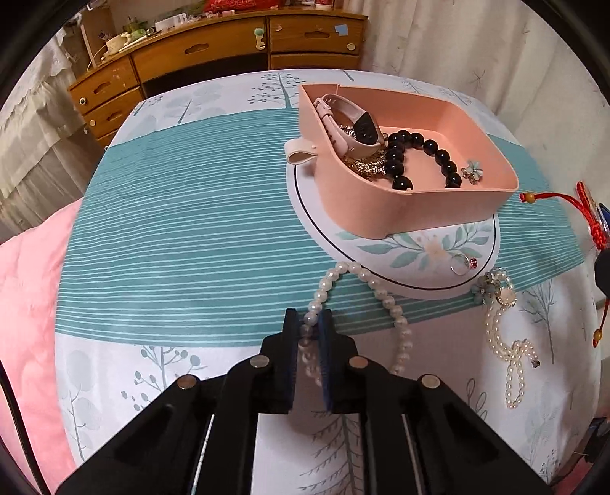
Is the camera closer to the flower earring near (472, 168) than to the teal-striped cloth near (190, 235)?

no

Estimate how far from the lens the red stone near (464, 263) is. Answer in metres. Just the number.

0.148

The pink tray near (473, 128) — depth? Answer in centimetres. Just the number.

16.7

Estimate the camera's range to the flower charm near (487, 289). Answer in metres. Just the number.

0.139

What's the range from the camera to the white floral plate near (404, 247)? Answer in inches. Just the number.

6.0

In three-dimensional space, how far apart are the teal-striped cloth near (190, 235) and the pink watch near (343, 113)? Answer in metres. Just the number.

0.169

